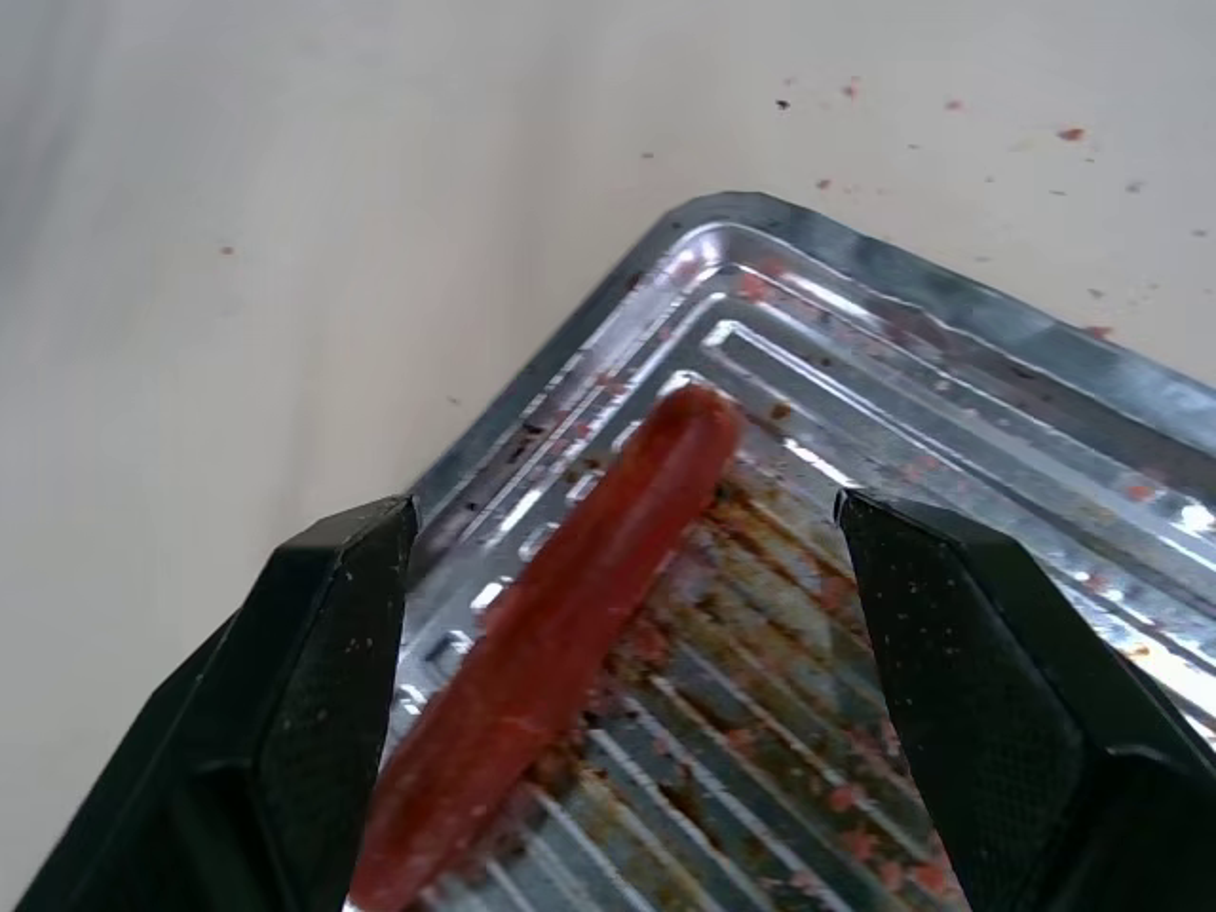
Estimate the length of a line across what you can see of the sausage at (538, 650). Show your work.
Physical span ≈ 2.3 cm
Edges: (487, 616), (592, 687)
Span in the image = √((592 − 487)² + (687 − 616)²) = 127 px
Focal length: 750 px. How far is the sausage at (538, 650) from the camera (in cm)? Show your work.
Distance from the camera = focal length × physical span ÷ span in the image = 750 × 2.3 ÷ 127 = 13.6 cm
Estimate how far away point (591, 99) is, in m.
0.203
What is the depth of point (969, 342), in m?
0.136
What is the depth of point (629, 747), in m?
0.128
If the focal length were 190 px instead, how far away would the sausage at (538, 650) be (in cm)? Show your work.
Distance from the camera = focal length × physical span ÷ span in the image = 190 × 2.3 ÷ 127 = 3.4 cm
